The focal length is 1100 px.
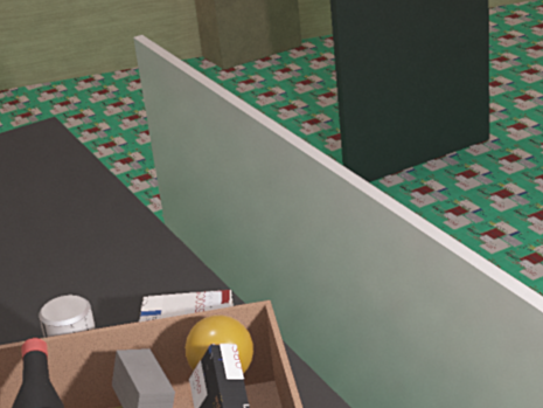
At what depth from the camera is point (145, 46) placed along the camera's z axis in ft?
7.288

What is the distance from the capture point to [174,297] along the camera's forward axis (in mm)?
1472

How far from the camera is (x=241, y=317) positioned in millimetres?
1346

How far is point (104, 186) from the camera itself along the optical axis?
193.4cm

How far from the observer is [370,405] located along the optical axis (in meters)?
1.795

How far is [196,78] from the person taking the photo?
2.030 meters

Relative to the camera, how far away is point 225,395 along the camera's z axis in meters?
1.162

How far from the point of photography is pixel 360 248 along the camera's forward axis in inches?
64.98
